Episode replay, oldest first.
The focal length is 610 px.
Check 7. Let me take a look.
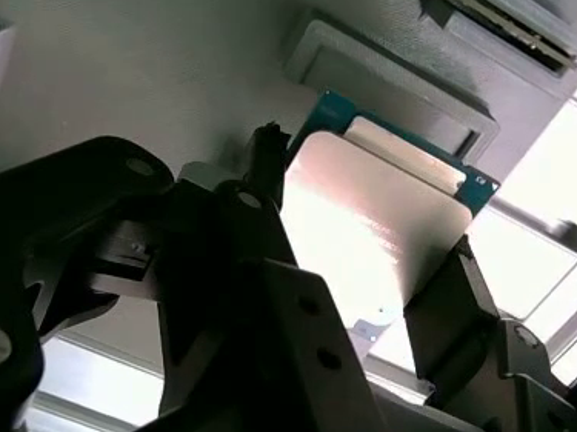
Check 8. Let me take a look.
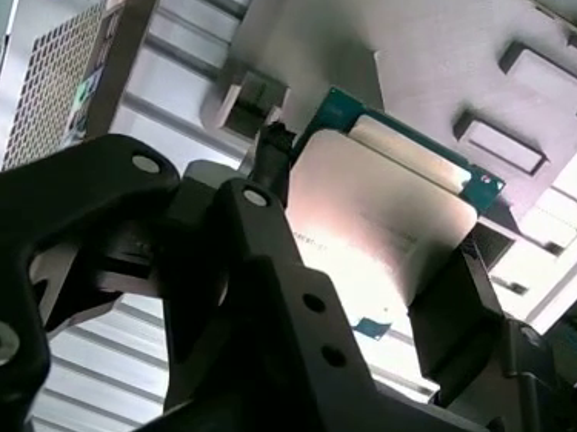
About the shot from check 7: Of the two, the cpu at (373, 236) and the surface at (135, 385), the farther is the surface at (135, 385).
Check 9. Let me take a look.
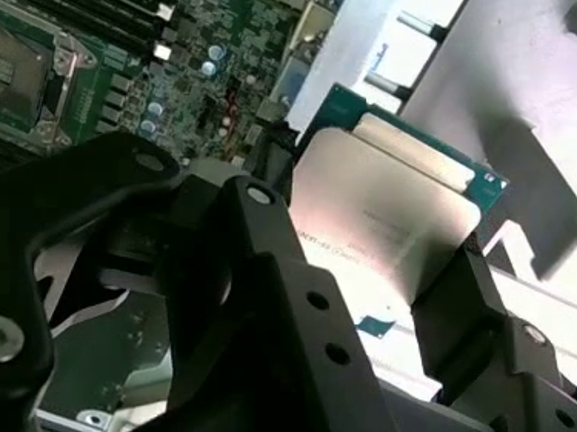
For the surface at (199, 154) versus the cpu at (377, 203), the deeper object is the surface at (199, 154).
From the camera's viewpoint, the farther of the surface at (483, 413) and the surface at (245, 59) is the surface at (245, 59).
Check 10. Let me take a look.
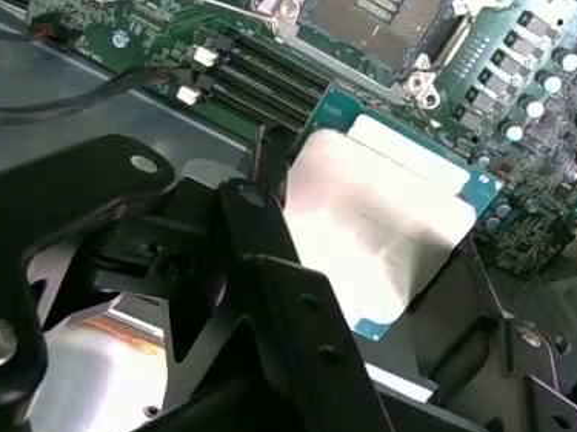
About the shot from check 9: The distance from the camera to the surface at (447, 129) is 38 cm.
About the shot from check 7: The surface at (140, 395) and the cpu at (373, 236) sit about 11 cm from each other.
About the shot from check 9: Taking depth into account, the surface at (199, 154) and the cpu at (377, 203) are 24 cm apart.
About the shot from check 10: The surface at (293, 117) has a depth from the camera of 30 cm.
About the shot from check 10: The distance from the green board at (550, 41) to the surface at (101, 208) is 25 cm.
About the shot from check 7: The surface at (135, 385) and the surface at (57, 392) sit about 3 cm from each other.
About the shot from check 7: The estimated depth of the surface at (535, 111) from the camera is 17 cm.
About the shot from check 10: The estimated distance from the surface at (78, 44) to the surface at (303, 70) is 11 cm.
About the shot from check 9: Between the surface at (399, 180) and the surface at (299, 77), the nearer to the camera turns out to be the surface at (399, 180).
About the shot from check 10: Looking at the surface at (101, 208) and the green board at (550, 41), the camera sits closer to the surface at (101, 208).
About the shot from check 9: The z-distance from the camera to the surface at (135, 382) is 28 cm.
